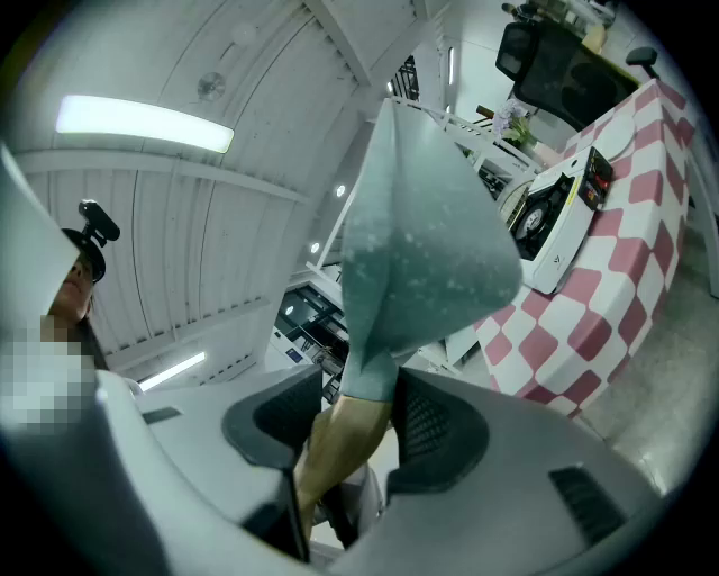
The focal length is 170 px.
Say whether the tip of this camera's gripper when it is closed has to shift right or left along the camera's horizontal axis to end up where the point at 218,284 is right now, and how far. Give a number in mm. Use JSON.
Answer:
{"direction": "left", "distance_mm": 1877}

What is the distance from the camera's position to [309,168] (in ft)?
6.77

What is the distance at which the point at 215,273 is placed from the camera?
179.2cm

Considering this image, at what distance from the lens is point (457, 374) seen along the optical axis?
144.1 centimetres

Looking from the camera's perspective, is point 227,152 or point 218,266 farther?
point 218,266

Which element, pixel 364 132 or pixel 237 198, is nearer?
pixel 237 198

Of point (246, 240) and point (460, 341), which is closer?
point (460, 341)

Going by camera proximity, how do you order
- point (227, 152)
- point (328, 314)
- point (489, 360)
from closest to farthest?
point (489, 360) < point (227, 152) < point (328, 314)

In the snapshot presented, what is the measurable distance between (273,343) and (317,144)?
15.361ft

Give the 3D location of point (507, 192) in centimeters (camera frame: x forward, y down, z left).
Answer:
(119.8, -88.8, -141.5)

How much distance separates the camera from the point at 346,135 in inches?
76.46

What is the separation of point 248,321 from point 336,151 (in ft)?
10.63

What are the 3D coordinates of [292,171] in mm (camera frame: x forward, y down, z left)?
(1889, -1483, 857)

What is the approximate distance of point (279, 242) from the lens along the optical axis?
2.50m

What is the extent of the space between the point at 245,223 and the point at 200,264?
0.73 metres

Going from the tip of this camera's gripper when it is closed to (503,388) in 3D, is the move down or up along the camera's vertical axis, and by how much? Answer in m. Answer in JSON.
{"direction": "down", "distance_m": 0.133}

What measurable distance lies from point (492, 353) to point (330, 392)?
434.4 cm

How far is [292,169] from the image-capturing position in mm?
1861

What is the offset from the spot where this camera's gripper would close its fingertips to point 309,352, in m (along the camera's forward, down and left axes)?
(4.701, 1.940, 1.468)

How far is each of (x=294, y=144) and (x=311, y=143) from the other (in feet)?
0.91

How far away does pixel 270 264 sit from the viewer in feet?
8.55

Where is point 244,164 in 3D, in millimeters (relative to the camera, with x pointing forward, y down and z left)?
(1328, -1237, 1168)

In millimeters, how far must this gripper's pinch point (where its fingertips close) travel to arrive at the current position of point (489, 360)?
381

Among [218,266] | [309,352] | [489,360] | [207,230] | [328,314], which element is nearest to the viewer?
[489,360]

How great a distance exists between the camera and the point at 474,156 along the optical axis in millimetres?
1210

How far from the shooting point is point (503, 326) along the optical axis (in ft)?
1.09

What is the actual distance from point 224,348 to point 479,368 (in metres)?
3.94
